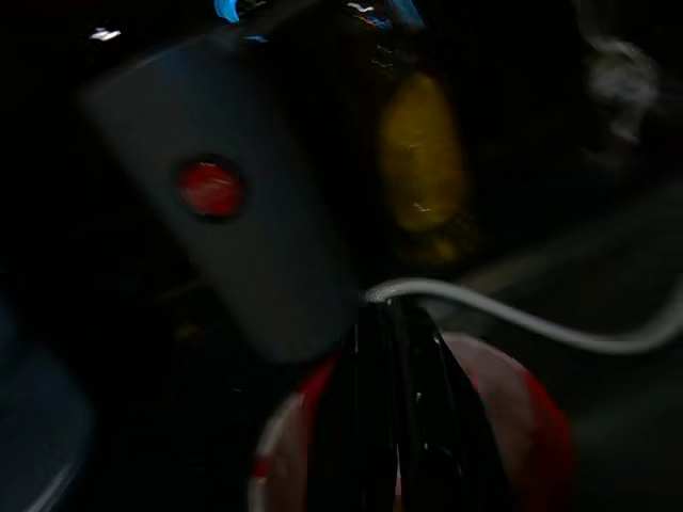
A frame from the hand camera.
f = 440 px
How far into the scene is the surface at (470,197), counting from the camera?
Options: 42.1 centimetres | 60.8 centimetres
42.1 centimetres
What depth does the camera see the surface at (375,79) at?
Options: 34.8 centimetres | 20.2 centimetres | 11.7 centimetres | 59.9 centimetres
34.8 centimetres
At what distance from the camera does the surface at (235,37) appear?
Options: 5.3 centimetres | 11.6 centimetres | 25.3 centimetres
25.3 centimetres
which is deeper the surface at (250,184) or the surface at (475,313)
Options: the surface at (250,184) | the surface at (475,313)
the surface at (475,313)
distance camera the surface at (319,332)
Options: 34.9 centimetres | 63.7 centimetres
34.9 centimetres
